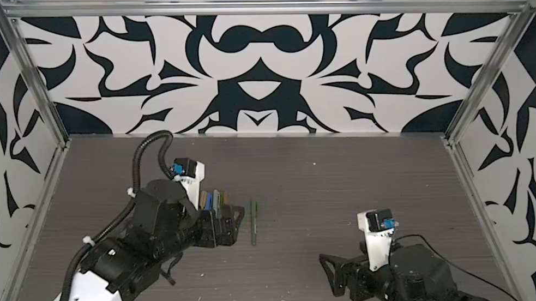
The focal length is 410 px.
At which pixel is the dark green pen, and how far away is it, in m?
(273, 211), 1.074 m
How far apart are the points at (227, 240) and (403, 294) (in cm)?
27.4
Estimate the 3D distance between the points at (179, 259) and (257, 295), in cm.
31.6
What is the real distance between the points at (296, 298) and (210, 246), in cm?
34.5
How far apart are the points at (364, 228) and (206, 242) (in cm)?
25.3
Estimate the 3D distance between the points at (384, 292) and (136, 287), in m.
0.360
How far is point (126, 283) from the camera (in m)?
0.521
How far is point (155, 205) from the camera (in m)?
0.540
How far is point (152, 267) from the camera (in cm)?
55.0
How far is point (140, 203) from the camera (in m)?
0.551
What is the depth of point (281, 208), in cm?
108.5
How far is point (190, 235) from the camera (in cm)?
64.4
